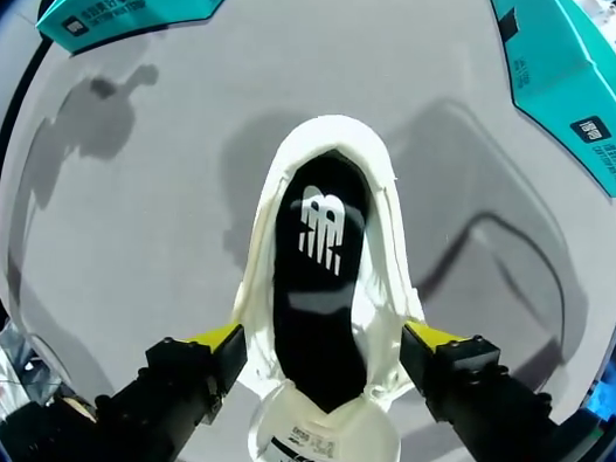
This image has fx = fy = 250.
Please report the distance between the lens and the spot at pixel (210, 302).
=> roughly 8.4 inches
Depth estimate for the spot at pixel (243, 438), please.
=> roughly 8.4 inches
For the log: distance between the spot at pixel (525, 213) and the spot at pixel (498, 88)?
=> roughly 6.3 inches
